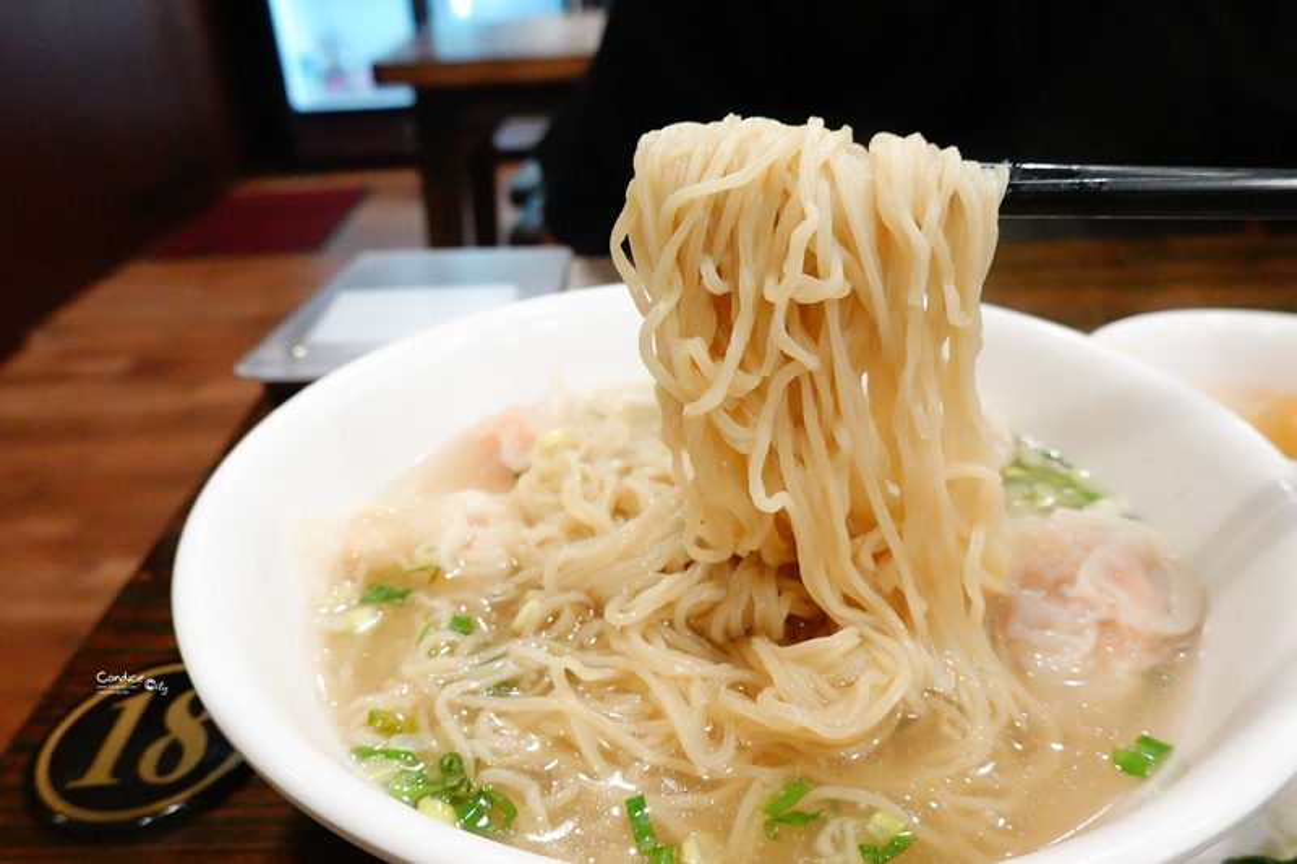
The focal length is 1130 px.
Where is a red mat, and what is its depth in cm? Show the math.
Pixel: (265, 222)
Endpoints: (154, 253), (363, 196)
Size in the image = √((363 − 154)² + (253 − 196)²) = 217 px
True size ≈ 60.0 cm
Depth = focal length × true size / size in the image = 1130 × 60.0 / 217 = 312.4 cm
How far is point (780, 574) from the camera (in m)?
0.953
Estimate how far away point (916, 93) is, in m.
1.664
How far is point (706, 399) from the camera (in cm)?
88.1
